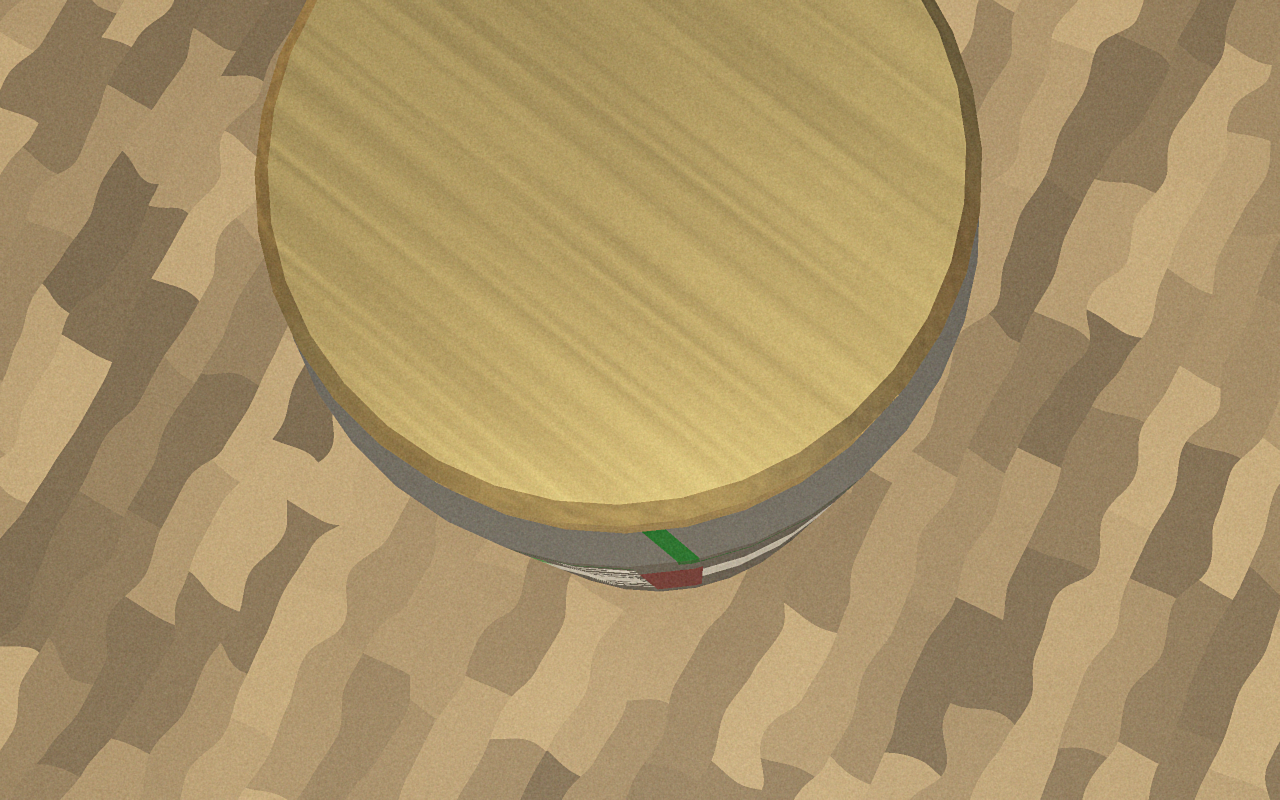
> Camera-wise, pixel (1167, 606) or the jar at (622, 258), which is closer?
the jar at (622, 258)
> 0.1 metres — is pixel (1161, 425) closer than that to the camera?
no
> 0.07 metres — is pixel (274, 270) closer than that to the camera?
no
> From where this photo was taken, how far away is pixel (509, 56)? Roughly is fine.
approx. 0.14 metres
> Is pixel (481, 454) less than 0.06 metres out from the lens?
no
